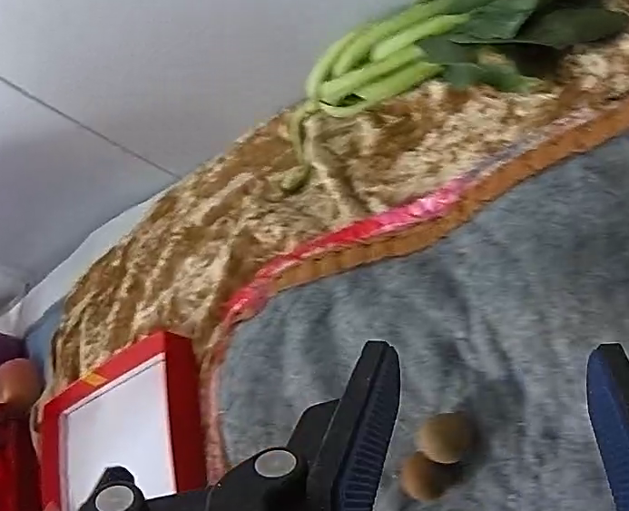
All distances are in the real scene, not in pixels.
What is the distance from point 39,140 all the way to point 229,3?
245 millimetres

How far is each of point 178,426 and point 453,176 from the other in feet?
0.784

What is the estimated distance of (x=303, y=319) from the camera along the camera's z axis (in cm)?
29.9

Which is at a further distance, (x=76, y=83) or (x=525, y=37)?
(x=76, y=83)

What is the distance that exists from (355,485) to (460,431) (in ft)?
0.487

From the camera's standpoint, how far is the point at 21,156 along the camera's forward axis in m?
0.480

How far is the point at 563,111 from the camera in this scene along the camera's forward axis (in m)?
0.229

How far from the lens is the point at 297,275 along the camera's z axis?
309 mm

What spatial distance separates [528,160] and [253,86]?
22.7cm

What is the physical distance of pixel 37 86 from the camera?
0.390 meters

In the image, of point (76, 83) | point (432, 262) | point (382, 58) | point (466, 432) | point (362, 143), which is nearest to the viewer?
point (466, 432)

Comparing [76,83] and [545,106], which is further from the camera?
[76,83]

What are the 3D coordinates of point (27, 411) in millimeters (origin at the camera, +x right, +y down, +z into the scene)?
(-344, 177, 570)

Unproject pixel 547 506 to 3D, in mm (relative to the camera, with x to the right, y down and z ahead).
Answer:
(85, 101, 190)

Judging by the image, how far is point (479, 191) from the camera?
24.3cm

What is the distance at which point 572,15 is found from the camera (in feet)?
0.672

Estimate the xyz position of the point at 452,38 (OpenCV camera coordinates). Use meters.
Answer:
(0.061, -0.102, 0.242)

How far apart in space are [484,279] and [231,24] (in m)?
0.229

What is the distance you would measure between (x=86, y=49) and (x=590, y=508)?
0.398m

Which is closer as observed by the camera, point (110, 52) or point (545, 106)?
point (545, 106)

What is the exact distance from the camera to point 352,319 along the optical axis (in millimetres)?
278

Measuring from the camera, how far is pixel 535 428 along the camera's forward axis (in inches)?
8.00

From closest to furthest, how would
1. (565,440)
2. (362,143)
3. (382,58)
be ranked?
(565,440)
(382,58)
(362,143)
